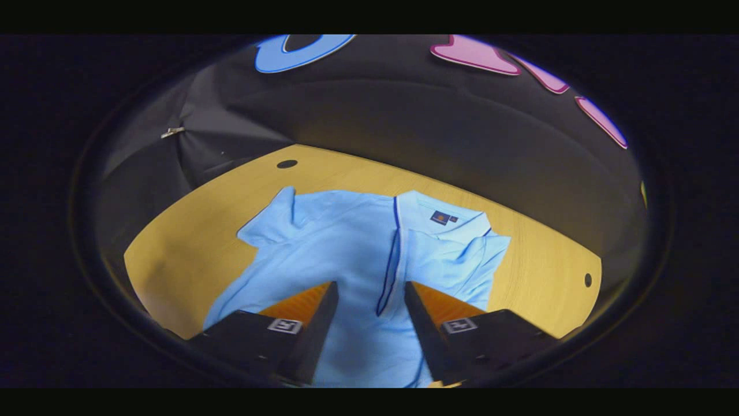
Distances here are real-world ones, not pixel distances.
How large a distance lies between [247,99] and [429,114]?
470 mm

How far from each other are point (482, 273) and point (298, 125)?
1.799 ft

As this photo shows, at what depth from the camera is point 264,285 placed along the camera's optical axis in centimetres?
18.2

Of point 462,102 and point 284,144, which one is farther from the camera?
point 284,144

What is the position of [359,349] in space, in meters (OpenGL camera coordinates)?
(-0.012, -0.164, -0.142)

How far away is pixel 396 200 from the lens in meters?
0.311

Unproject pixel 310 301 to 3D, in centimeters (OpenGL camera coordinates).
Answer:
(-4.1, -6.9, -10.7)

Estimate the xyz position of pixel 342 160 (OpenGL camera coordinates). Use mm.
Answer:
(-69, 147, -437)

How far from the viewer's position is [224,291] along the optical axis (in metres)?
0.158

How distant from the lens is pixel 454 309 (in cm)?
9.0

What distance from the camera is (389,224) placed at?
274mm

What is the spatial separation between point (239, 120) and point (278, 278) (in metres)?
0.554

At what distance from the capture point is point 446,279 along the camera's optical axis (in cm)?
20.9

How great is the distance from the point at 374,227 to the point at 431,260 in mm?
97

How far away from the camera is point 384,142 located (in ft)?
1.194

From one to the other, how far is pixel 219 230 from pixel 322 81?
0.386 metres

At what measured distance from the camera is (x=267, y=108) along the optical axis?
1.200ft

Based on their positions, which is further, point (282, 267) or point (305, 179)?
point (305, 179)

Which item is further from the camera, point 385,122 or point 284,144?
point 284,144

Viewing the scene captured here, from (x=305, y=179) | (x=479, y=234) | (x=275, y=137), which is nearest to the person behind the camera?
(x=479, y=234)

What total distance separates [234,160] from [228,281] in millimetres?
547

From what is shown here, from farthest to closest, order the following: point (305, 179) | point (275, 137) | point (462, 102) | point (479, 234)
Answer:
point (275, 137), point (305, 179), point (479, 234), point (462, 102)

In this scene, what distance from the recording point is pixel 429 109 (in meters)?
0.246
